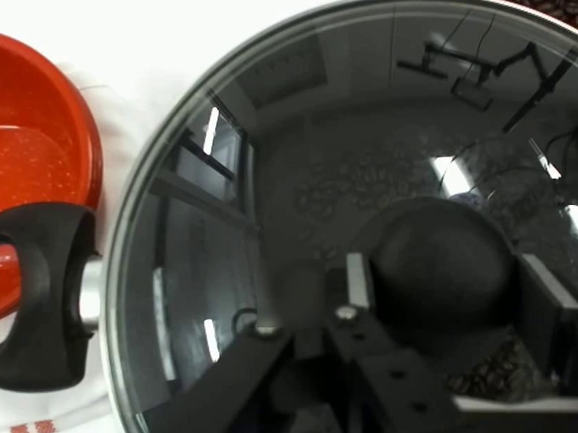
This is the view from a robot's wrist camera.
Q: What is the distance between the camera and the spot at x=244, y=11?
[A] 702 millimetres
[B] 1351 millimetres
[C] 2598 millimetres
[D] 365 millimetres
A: D
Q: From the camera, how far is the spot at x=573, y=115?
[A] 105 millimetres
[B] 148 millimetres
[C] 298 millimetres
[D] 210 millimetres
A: D
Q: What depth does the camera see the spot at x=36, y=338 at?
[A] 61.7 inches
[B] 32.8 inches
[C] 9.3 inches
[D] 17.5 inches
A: C
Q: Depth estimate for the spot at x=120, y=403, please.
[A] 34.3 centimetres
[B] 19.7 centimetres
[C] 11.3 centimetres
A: B
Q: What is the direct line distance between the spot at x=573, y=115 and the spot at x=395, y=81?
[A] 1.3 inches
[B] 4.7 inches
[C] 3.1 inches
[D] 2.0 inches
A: C
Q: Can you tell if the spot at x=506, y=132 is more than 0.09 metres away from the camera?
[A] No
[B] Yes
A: B
